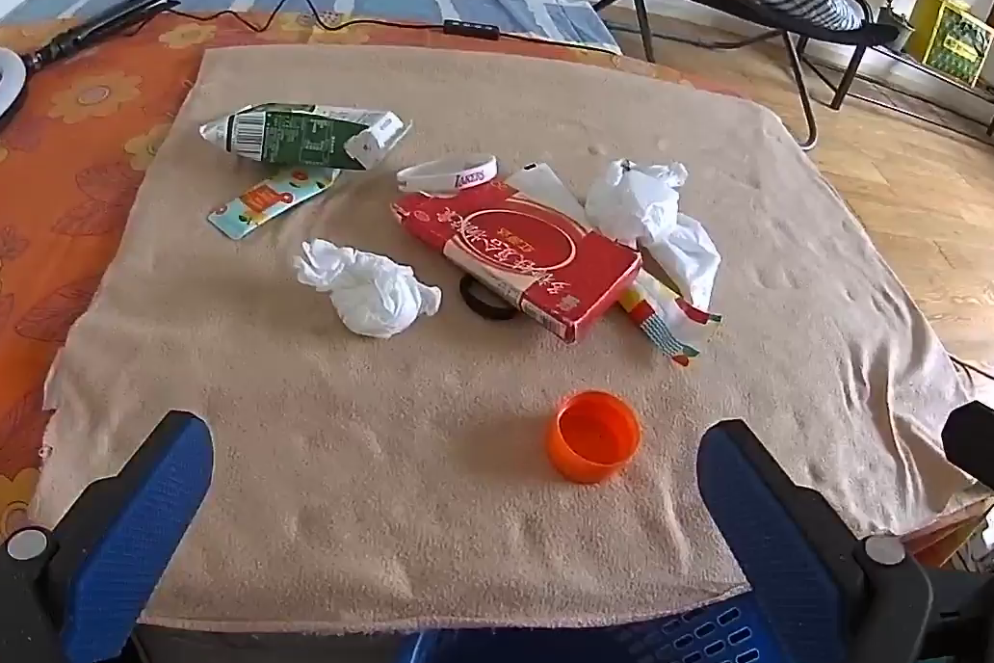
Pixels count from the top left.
The side of the image the white plastic wad must move toward to reach the green carton at column 302, row 139 is the left.
Relative to the orange cap at column 593, row 437, the crumpled tissue is on the left in the image.
Taking the white plastic wad as reference, the beige towel at column 408, row 474 appears on the left side in the photo.
The horizontal direction the striped wrapper must move in the image to reach the crumpled tissue is left.
Vertical direction of the crumpled tissue from the beige towel at column 408, row 474 in the frame: up
For the red box at column 516, row 257 versus the green carton at column 302, row 139 in the camera frame, the vertical direction is down.
Given the location of the white plastic wad at column 649, row 214, the move that brings the red box at column 516, row 257 there in camera terms is 9 cm right, 3 cm up and 2 cm forward.
